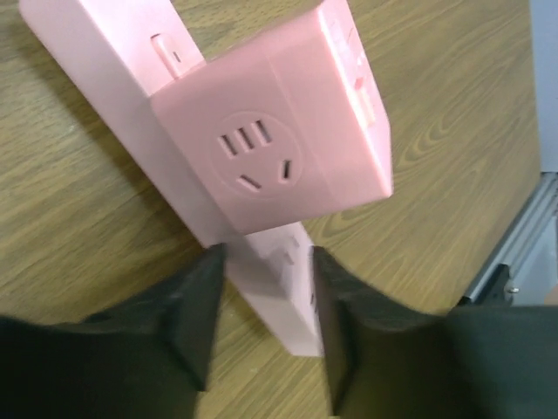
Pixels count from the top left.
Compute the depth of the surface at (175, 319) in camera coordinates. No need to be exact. About 8 cm
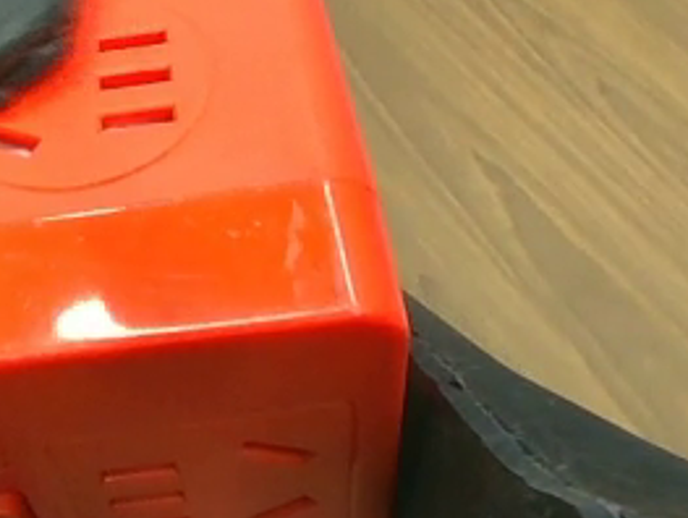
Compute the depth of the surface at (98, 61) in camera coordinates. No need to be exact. About 11 cm
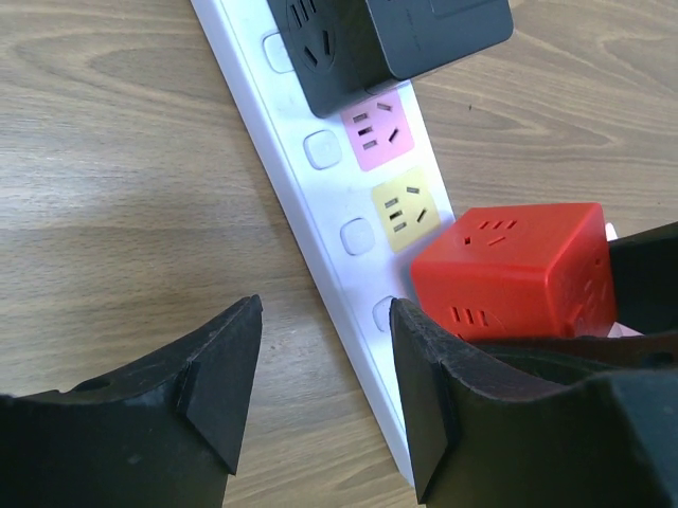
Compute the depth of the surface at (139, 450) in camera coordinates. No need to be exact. About 6 cm
